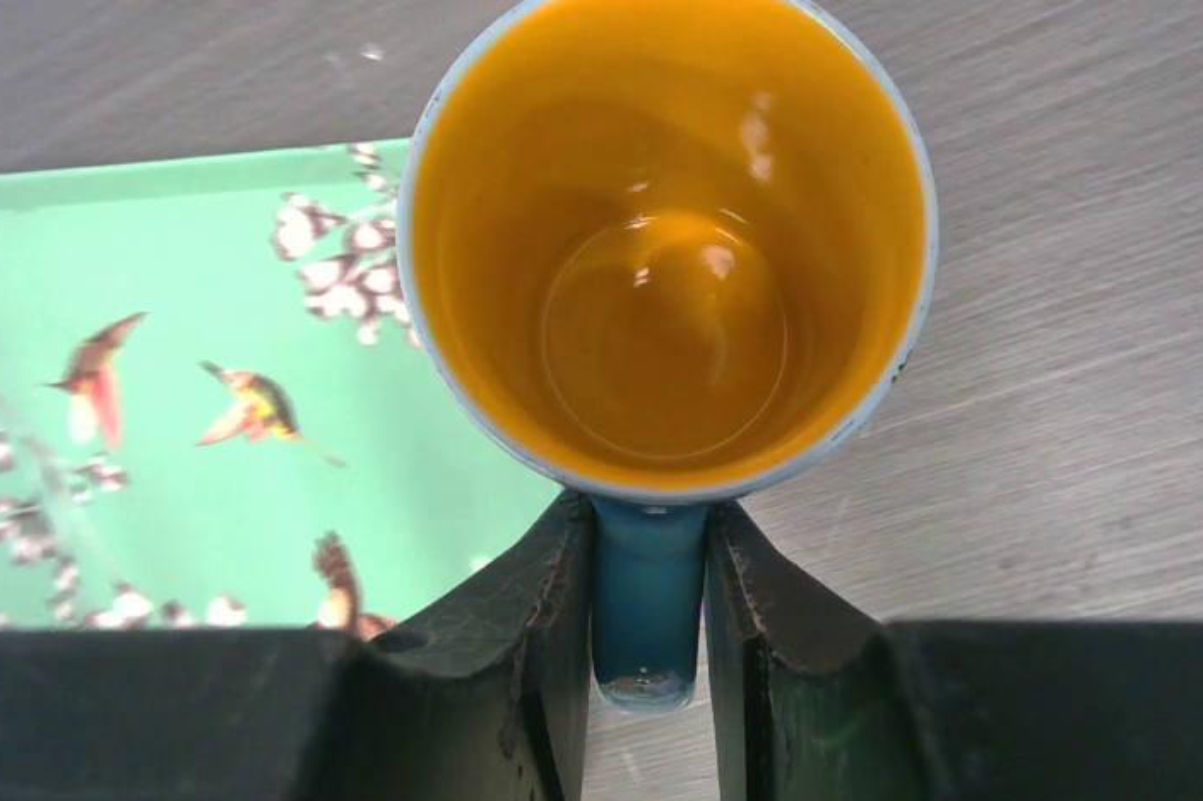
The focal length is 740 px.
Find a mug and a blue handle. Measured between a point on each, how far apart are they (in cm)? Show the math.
Mug: at (666, 206), depth ≈ 15.4 cm
Blue handle: at (645, 538), depth ≈ 12.9 cm
Gap across the image ≈ 6.5 cm
Depth gap = 15.4 − 12.9 = 2.5 cm
Straight-line distance = √(gap across the image² + depth gap²) = √(6.5² + 2.5²) = 7.0 cm
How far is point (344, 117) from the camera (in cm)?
32.1
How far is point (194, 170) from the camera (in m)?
0.329
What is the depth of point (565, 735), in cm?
9.9
